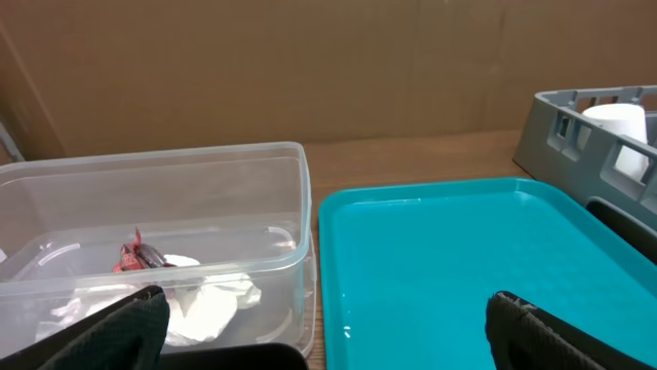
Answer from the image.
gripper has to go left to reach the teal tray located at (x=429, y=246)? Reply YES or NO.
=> NO
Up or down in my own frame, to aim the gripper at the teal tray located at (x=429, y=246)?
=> down
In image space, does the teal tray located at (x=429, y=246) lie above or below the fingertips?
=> above
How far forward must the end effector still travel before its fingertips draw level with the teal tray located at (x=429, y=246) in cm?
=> 22.2
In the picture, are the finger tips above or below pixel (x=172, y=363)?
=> above
